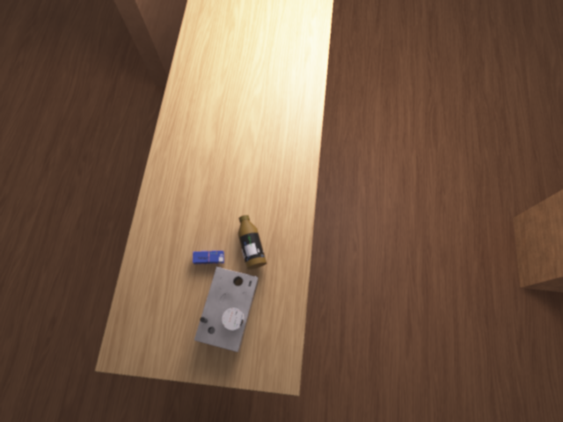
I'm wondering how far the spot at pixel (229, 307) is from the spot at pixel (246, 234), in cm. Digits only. 19.6
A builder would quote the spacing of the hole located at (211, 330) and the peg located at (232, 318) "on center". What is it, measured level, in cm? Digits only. 6.1
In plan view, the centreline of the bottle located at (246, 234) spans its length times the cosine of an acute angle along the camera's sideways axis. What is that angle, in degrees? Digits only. 74
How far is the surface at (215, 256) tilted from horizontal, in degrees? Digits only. 0
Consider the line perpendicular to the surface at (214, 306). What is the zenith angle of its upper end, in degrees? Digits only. 0
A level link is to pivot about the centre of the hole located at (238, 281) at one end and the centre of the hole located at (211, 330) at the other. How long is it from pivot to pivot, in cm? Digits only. 13.8
